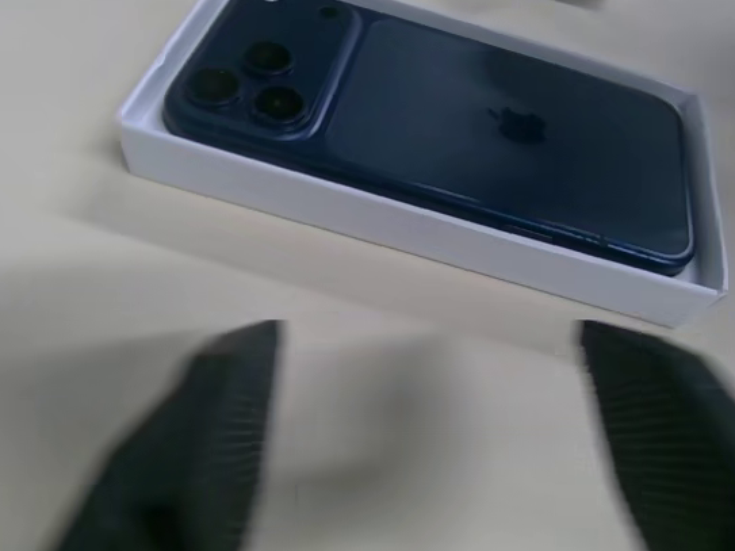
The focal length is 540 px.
Estimate depth: the spot at pixel (355, 79).
15.7 centimeters
Estimate depth: the spot at pixel (611, 423).
8.7 centimeters
Estimate depth: the spot at pixel (244, 523).
7.4 centimeters
Estimate depth: the spot at pixel (252, 94).
14.7 centimeters
Estimate depth: the spot at pixel (115, 252).
13.2 centimeters
Estimate depth: the spot at pixel (368, 493).
10.9 centimeters
How far is the spot at pixel (715, 378) from me, looking through this camera?
7.0 centimeters
